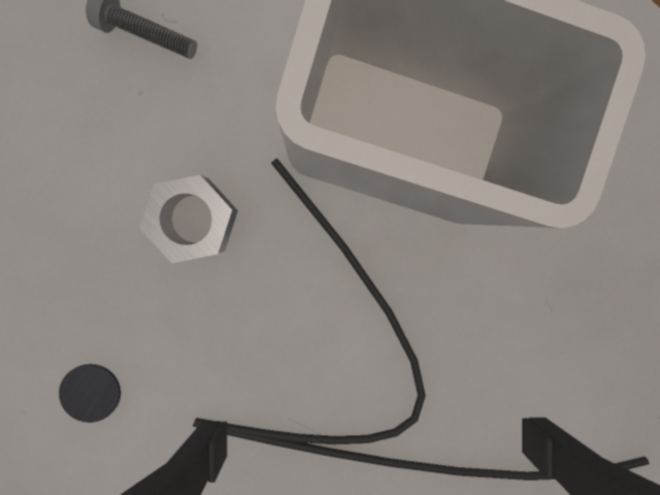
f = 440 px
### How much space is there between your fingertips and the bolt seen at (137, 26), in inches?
Approx. 7.0 inches.

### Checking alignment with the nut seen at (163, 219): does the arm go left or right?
Left.

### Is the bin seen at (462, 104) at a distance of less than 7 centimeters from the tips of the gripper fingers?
No.

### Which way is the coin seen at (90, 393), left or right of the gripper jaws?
Left.

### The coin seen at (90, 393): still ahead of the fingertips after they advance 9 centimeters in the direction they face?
No.

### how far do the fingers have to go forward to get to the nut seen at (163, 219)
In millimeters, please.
Approx. 32 millimeters.

